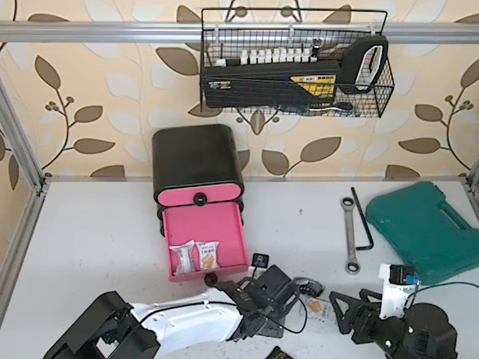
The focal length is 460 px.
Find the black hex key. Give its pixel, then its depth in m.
(352, 189), 1.206 m
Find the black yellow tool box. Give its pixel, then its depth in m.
(319, 74), 0.821 m
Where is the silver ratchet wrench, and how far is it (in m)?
(352, 267), 1.045 m
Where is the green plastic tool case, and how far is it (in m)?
(431, 239), 1.064 m
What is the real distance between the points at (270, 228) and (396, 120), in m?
0.403
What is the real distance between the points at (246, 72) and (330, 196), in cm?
47.9
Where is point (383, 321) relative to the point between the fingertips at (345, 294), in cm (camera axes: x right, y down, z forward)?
3.7, 2.9, -9.9
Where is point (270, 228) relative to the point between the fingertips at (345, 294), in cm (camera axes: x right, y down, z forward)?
-11.3, -12.1, 28.1
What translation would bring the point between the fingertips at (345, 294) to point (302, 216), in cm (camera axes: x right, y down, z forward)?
-3.1, -15.1, 30.5
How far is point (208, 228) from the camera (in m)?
1.023
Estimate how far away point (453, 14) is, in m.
0.915
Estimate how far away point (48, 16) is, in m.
0.932
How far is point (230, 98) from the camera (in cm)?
86.9
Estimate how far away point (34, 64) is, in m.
1.009
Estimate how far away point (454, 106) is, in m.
1.088
